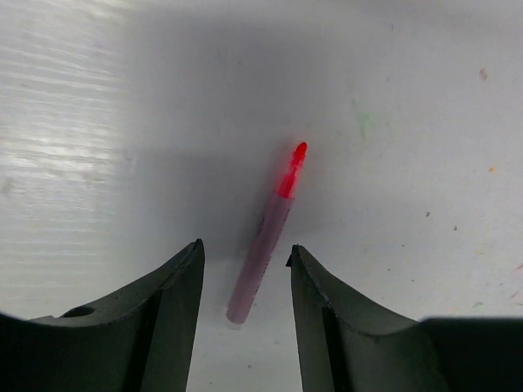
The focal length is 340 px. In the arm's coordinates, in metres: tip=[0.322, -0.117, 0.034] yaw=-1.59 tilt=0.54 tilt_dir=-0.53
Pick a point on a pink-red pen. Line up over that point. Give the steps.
Pink-red pen: pixel (278, 206)
Spot straight below the gripper: (236, 228)
Gap right in the image ≈ 0.021 m
Gap up in the image ≈ 0.010 m
Image right, in the arm's axes = (cos(yaw), sin(yaw)) = (cos(-1.59), sin(-1.59)) = (-0.019, -1.000)
Image up, in the arm's axes = (-sin(yaw), cos(yaw)) = (1.000, -0.019)
Move = gap right * image right + gap up * image up = 0.021 * (-0.019, -1.000) + 0.010 * (1.000, -0.019) = (0.010, -0.021) m
New position = tip + move = (0.322, -0.117) + (0.010, -0.021) = (0.332, -0.138) m
Distance to move = sqrt(0.010^2 + (-0.021)^2) = 0.023 m
Lined up already (within 0.02 m)? 0.023 >= 0.02, so no
